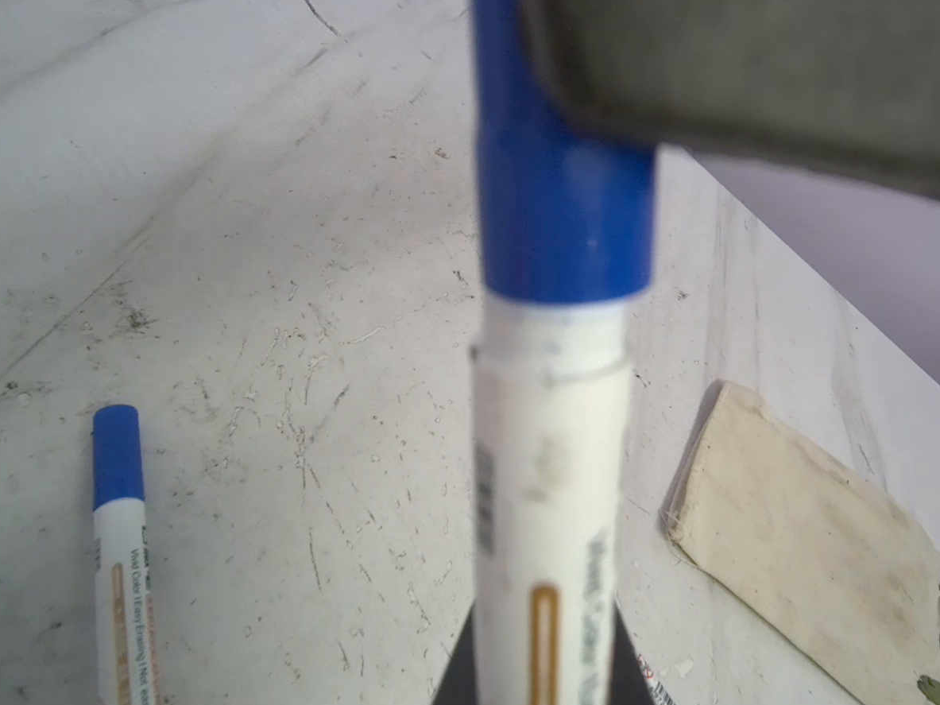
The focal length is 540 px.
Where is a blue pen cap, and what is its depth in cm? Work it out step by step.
Position in the image: (117, 433)
Edge pixels: (117, 404), (119, 498)
Apparent span = √((119 − 117)² + (498 − 404)²) = 94 px
True span ≈ 3.2 cm
Depth = focal length × true span ÷ apparent span = 540 × 3.2 ÷ 94 = 18.4 cm
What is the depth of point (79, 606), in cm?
16.9
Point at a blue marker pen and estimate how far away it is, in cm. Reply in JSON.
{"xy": [123, 595], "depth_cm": 16.5}
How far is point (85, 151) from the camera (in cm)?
25.9
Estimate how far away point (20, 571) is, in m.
0.167
